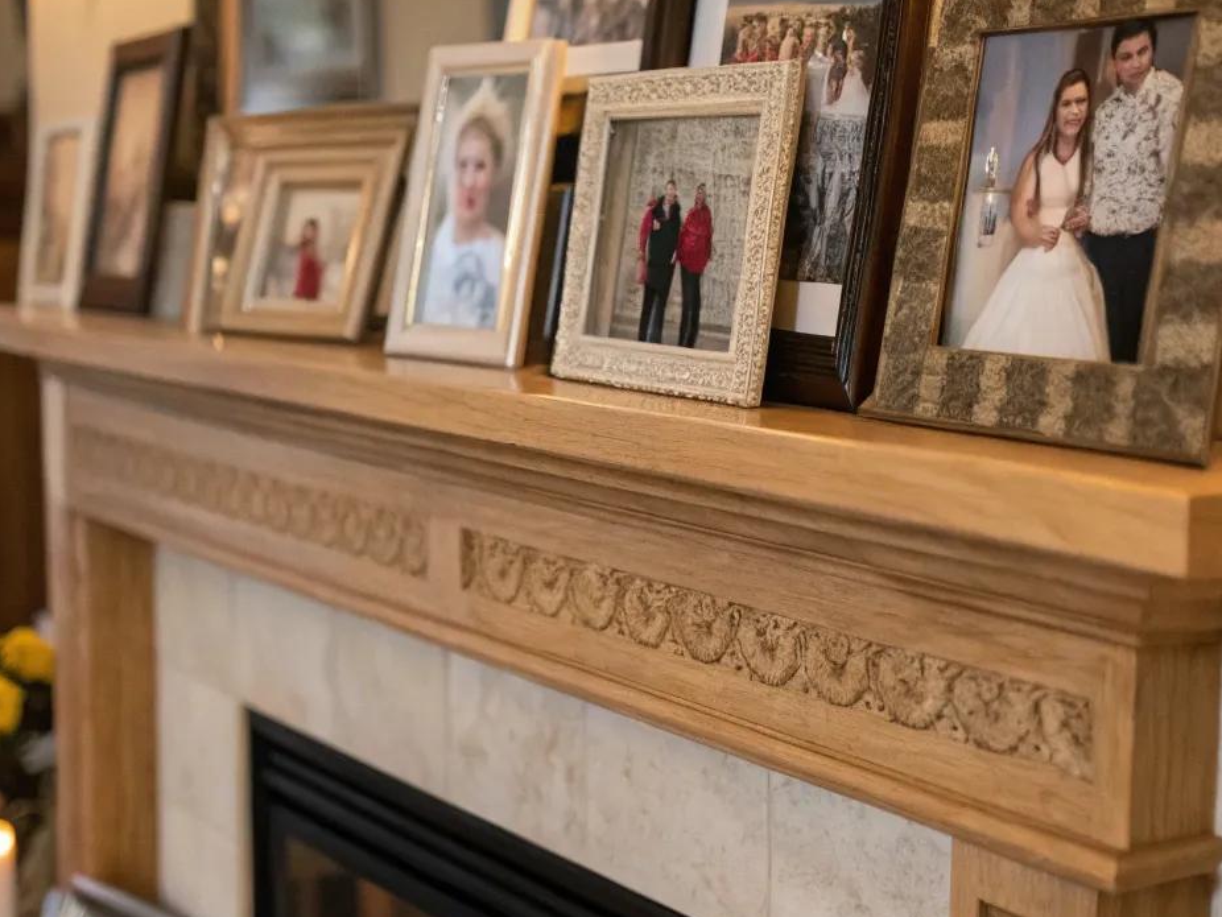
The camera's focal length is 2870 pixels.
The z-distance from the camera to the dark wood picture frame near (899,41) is 5.8 feet.
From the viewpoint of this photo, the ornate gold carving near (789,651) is 5.9 feet away.
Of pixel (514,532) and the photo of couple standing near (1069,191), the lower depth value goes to the photo of couple standing near (1069,191).
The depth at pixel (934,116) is 5.6 feet.
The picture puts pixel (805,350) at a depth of 5.9 feet.
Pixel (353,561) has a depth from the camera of 7.4 feet.
